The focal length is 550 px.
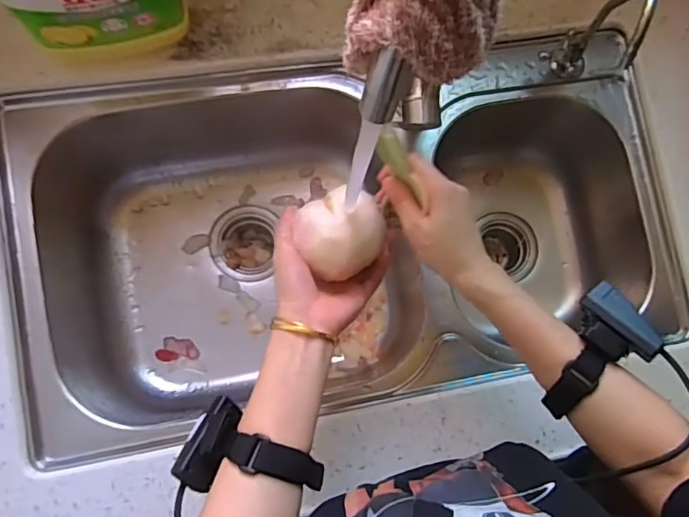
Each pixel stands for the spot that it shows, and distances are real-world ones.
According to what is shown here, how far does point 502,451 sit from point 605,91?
0.486 meters

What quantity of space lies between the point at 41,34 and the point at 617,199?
65.4 centimetres

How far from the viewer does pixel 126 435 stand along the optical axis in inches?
23.88

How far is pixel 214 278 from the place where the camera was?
79.9 cm

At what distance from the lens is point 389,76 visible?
1.063 feet

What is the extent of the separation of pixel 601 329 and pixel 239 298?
51.8 cm

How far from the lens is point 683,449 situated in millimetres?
362

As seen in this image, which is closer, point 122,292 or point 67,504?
point 67,504

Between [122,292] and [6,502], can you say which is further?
[122,292]

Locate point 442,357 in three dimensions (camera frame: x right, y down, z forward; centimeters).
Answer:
(11.1, 11.2, 61.1)

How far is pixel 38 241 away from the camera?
2.038 ft

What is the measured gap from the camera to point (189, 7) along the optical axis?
63.0 centimetres

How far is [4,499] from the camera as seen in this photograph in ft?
1.807

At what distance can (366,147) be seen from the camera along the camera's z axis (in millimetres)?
388

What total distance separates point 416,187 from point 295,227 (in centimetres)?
10.9

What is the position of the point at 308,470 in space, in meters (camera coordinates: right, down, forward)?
(-0.027, 0.161, 0.414)

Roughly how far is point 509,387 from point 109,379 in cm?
48.3

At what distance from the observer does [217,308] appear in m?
0.793

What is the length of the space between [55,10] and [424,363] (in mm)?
478

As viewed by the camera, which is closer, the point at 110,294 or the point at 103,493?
the point at 103,493

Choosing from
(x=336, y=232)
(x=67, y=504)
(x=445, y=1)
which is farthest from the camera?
(x=67, y=504)

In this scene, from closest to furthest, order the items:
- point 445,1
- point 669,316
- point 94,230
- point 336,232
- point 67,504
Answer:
point 445,1 < point 336,232 < point 67,504 < point 669,316 < point 94,230

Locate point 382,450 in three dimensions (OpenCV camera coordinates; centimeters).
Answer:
(4.0, 20.2, 56.7)
